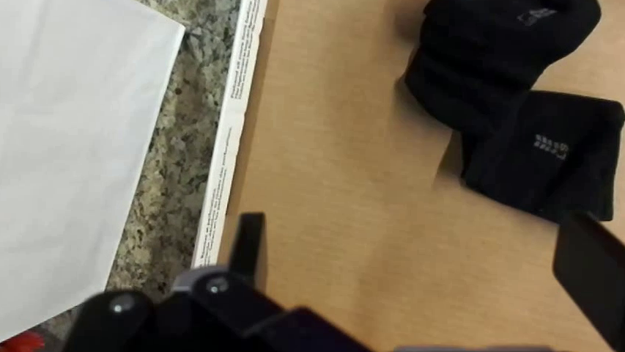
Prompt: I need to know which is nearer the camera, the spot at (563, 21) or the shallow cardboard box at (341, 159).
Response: spot at (563, 21)

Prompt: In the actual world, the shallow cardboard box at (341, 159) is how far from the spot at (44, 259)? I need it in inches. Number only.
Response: 8.5

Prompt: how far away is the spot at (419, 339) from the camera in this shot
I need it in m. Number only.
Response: 0.402

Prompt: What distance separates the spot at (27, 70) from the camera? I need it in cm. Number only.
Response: 28.8

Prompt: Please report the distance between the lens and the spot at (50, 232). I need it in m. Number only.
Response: 0.355

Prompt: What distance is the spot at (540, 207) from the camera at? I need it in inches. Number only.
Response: 14.5

